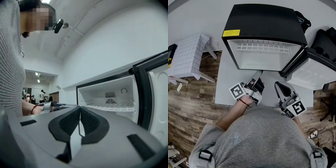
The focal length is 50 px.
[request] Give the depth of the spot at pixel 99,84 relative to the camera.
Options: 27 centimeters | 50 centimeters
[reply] 27 centimeters
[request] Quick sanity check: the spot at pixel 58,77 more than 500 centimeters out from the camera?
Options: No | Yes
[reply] No
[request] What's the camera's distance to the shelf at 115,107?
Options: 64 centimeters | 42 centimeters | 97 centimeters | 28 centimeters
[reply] 28 centimeters
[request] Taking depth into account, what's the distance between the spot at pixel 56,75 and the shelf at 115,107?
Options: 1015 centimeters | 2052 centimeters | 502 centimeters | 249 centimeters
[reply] 249 centimeters
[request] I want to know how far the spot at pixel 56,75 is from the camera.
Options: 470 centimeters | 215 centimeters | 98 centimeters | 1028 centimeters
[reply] 215 centimeters
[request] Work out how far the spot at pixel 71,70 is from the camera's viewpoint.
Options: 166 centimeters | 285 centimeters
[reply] 166 centimeters
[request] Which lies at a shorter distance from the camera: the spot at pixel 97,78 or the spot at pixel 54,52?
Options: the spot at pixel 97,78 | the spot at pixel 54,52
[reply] the spot at pixel 97,78
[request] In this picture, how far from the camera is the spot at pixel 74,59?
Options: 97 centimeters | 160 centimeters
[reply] 160 centimeters
